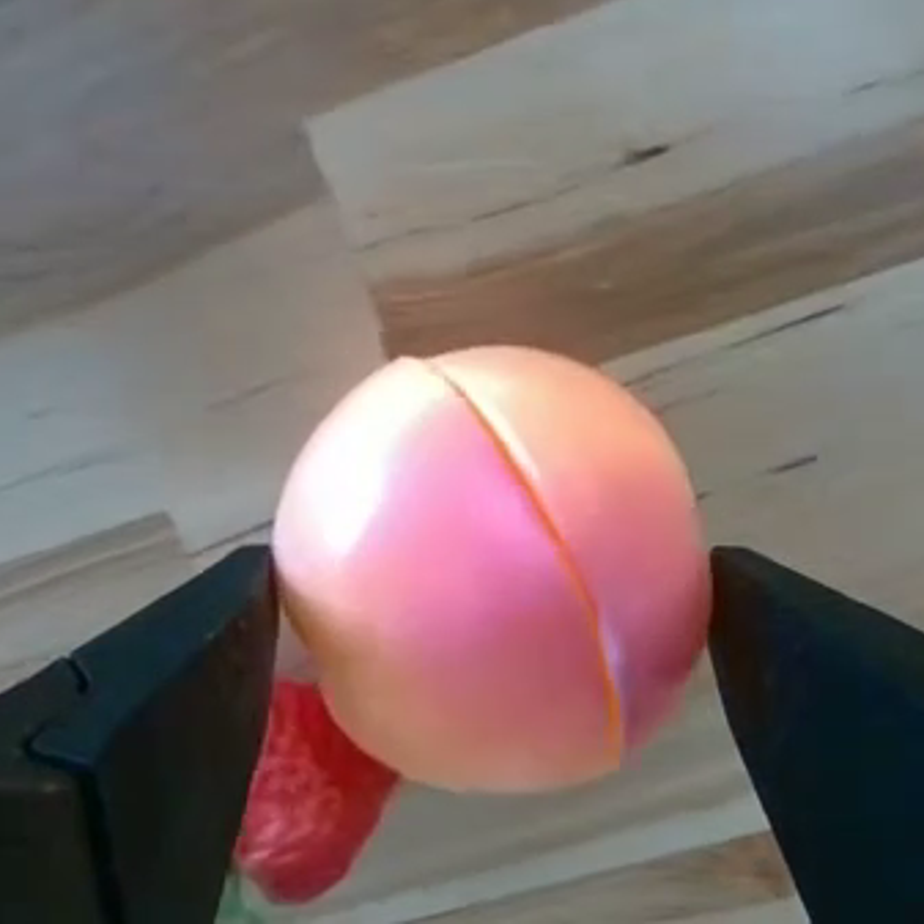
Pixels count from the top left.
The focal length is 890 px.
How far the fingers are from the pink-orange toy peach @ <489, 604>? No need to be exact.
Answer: The fingertips are 0.02 m from the pink-orange toy peach @ <489, 604>.
